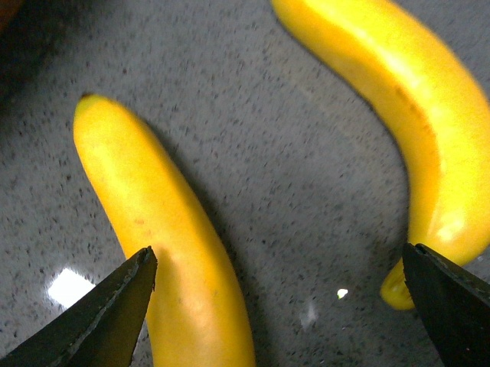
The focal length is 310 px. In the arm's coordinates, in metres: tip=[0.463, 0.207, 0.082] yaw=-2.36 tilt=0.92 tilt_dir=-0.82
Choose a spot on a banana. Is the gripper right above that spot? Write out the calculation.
Banana: at (196, 316)
Where the gripper would land: (255, 274)
Offset right in the picture ~ -0.025 m
Offset up in the picture ~ -0.019 m
Picture right, in the arm's axes = (cos(yaw), sin(yaw)) = (cos(-2.36), sin(-2.36)) = (-0.710, -0.704)
Picture up, in the arm's axes = (-sin(yaw), cos(yaw)) = (0.704, -0.710)
Move = offset right * picture right + offset up * picture up = -0.025 * (-0.710, -0.704) + (-0.019) * (0.704, -0.710) = (0.004, 0.031) m
New position = tip + move = (0.463, 0.207) + (0.004, 0.031) = (0.467, 0.238) m
Distance to move = sqrt(0.004**2 + 0.031**2) = 0.031 m
Lined up (within 0.02 m)? 0.031 >= 0.02, so no
